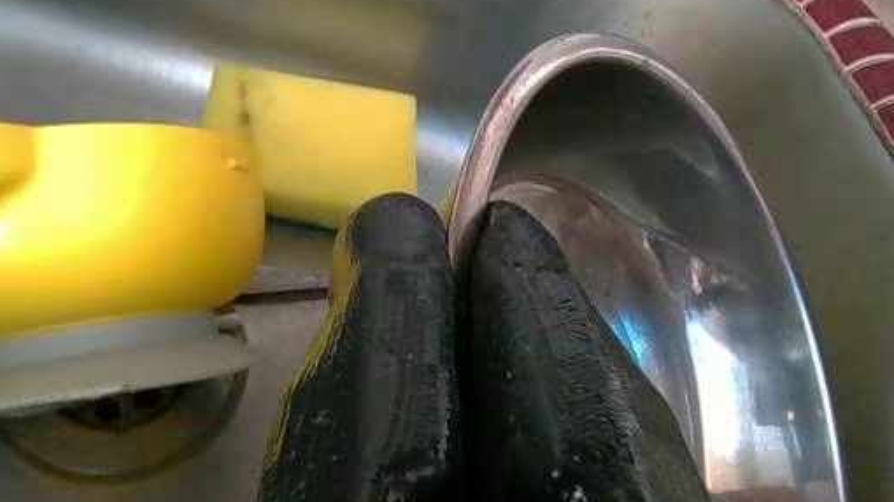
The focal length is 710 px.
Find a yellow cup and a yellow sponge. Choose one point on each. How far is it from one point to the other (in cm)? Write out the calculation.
Yellow cup: at (21, 229), depth ≈ 16.3 cm
Yellow sponge: at (332, 141), depth ≈ 29.4 cm
Gap in the image plane ≈ 6.6 cm
Depth gap = 29.4 - 16.3 = 13.1 cm
Total distance = √(gap in the image plane² + depth gap²) = √(6.6² + 13.1²) = 14.7 cm
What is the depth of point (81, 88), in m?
0.30
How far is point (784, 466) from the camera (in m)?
0.17
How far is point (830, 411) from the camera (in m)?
0.18
